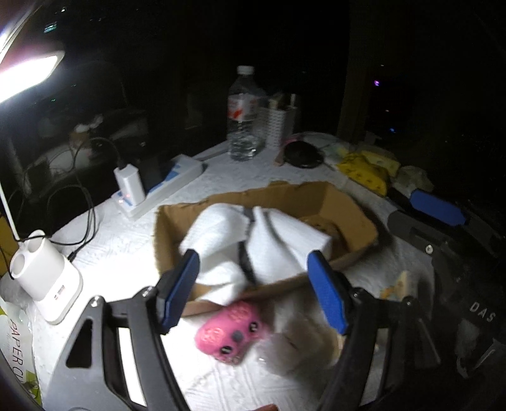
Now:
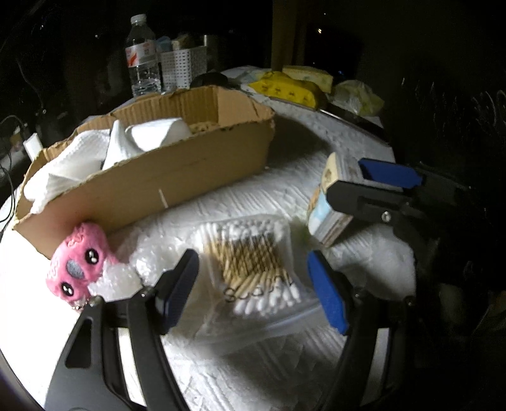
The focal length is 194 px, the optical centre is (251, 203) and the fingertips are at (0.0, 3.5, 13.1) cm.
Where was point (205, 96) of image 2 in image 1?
[320, 190]
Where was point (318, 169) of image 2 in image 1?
[386, 263]
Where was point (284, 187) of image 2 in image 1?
[365, 277]
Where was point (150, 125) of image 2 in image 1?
[297, 228]
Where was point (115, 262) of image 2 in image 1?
[270, 331]
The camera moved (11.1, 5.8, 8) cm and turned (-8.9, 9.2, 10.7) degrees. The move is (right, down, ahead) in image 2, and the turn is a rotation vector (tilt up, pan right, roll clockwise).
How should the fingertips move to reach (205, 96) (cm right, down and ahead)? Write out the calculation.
Same point in image 1: (320, 190)
Lens distortion: too large to triangulate
Depth ~ 22.3 cm
Right of the camera ~ -6.1 cm
Down from the camera ~ -14.2 cm
From the fingertips = (right, down, depth) - fingertips = (-6.1, -14.2, 22.3) - (0.0, 3.5, 13.1) = (-6.1, -17.7, 9.2) cm
Between the fingers? no
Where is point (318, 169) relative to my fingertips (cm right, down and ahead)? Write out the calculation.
Same point in image 1: (386, 263)
Lens distortion: too large to triangulate
Depth ~ 22.2 cm
Right of the camera ~ 8.1 cm
Down from the camera ~ -4.1 cm
From the fingertips = (right, down, depth) - fingertips = (8.1, -4.1, 22.2) - (0.0, 3.5, 13.1) = (8.1, -7.6, 9.1) cm
Between the fingers? no
